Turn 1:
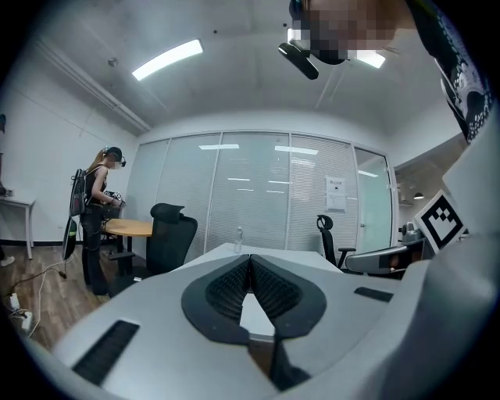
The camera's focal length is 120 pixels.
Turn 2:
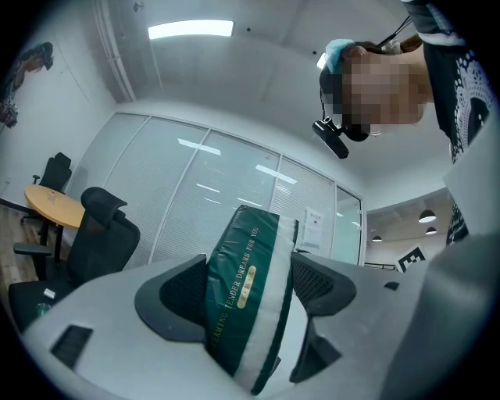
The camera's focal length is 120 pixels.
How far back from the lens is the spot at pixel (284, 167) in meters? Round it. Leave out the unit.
1.6
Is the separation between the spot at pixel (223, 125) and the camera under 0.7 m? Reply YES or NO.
NO
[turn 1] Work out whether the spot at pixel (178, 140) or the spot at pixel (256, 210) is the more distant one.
spot at pixel (178, 140)
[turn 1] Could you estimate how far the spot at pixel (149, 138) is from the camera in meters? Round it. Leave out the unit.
2.0
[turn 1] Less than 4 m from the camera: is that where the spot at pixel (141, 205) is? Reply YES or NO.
YES
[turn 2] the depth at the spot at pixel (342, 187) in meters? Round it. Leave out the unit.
1.8
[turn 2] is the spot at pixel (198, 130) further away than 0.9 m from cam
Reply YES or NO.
YES
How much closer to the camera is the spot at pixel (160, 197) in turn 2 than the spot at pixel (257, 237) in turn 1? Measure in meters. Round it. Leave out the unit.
0.4
